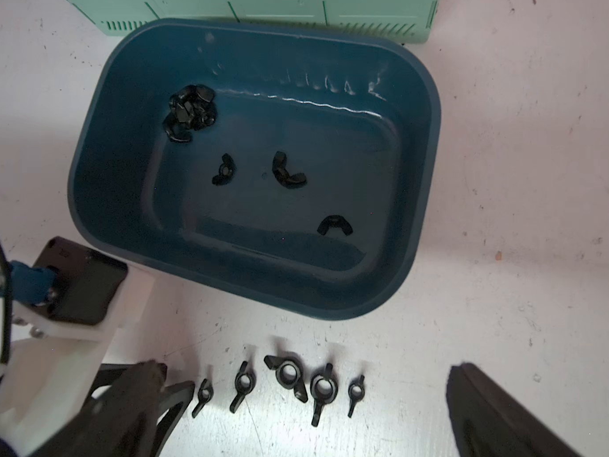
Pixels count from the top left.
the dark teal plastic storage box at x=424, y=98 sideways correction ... 6.9 cm right
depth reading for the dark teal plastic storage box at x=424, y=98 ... 18.4 cm
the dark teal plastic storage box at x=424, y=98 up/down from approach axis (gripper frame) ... 6.5 cm up
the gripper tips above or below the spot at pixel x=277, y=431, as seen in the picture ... above
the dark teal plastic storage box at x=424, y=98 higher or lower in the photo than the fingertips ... higher
